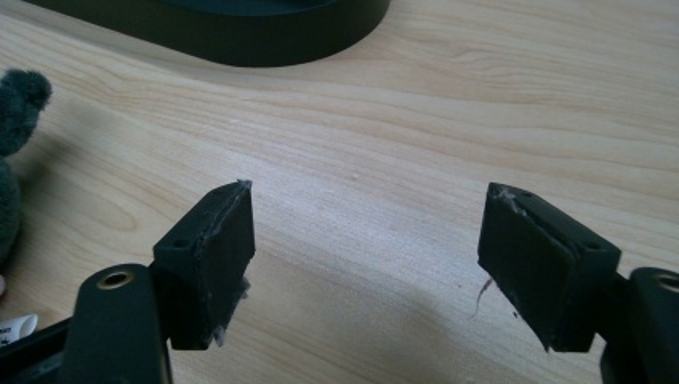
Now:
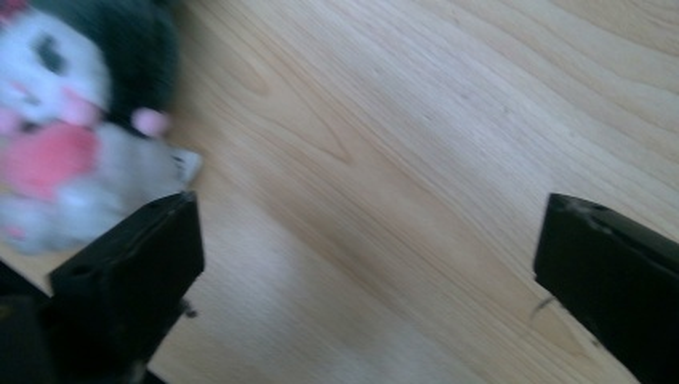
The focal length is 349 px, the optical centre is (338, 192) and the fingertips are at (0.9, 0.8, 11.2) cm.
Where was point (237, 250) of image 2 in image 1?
out of view
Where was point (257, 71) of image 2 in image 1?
[125, 209]
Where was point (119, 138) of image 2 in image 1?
out of view
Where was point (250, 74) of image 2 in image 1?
[117, 214]
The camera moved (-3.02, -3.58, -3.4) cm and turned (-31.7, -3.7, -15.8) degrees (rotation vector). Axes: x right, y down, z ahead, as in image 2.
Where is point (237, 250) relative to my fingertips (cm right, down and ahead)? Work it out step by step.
Same point in image 1: out of view, so can't triangulate
Depth ≈ 16.0 cm
Right of the camera = (x - centre x) × depth / focal length = (237 - 338) × 16.0 / 349 = -4.6 cm
Down from the camera = (y - centre y) × depth / focal length = (250 - 192) × 16.0 / 349 = 2.7 cm
Offset = (right, down, depth) - fingertips = (-4.6, 2.7, 16.0) - (0.9, 0.8, 11.2) = (-5.5, 1.9, 4.8) cm
Between the fingers? no
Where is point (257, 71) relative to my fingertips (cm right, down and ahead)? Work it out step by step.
Same point in image 1: (125, 209)
Lens distortion: small
With the camera's turn undone = (125, 209) rotated by (31.7, 3.7, 15.8) degrees = (151, -65)
Parallax in y = -65 - 71 = -136 px
Pixels from centre = -65 - 192 = -257 px
Depth = (focal length × move down - pixels from centre × move ahead) / parallax = (349 × (-3.58) - (-257) × (-3.4)) / (-136) = (-1249.42 - 873.8) / (-136) = -2123.22 / (-136) = 15.6 cm
Right of the camera = (x - centre x) × depth / focal length = (257 - 338) × 15.6 / 349 = -3.6 cm
Down from the camera = (y - centre y) × depth / focal length = (71 - 192) × 15.6 / 349 = -5.4 cm
Offset = (right, down, depth) - fingertips = (-3.6, -5.4, 15.6) - (0.9, 0.8, 11.2) = (-4.5, -6.2, 4.4) cm
Between the fingers? no
